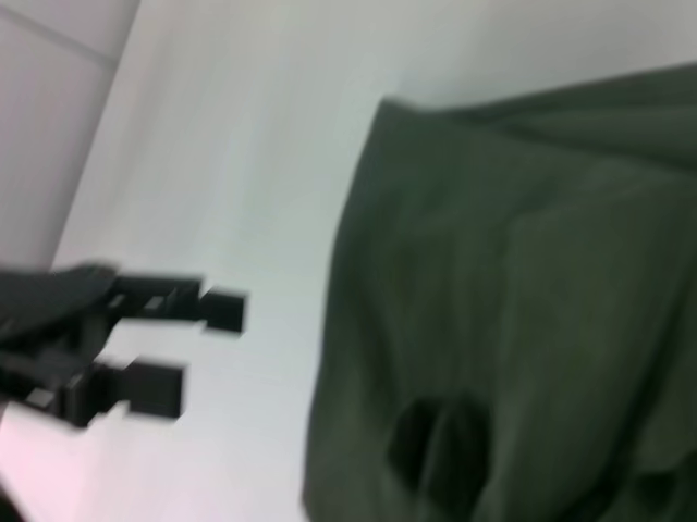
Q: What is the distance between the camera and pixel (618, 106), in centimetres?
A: Depth: 31.4 centimetres.
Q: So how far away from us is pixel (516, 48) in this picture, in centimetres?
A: 36.1 centimetres.
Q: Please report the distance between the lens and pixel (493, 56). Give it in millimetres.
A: It's roughly 370 millimetres from the lens.
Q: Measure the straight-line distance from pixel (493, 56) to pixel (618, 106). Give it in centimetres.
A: Roughly 8.4 centimetres.
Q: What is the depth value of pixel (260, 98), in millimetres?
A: Pixel (260, 98) sits about 518 millimetres away.
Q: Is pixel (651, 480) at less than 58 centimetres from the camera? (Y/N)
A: Y.
